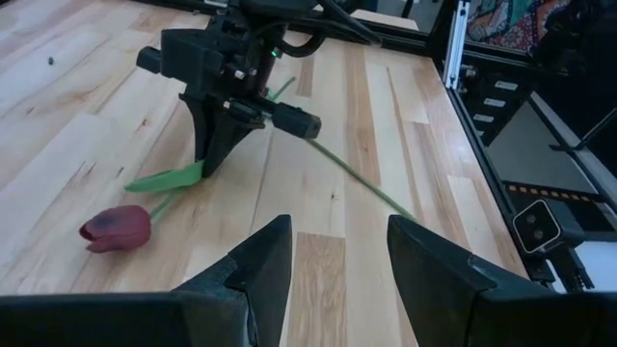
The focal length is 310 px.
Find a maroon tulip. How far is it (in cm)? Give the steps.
Position in the image: (117, 231)
Edges: (112, 208), (118, 250)
Size in pixels = sqrt((118 - 112)^2 + (250 - 208)^2) = 42 px
Actual size: about 3.4 cm
Distance = focal length * actual size / size in pixels = 310 * 3.4 / 42 = 25.1 cm
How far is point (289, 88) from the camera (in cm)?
46.1
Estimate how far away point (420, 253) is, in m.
0.080
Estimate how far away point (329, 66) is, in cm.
52.7
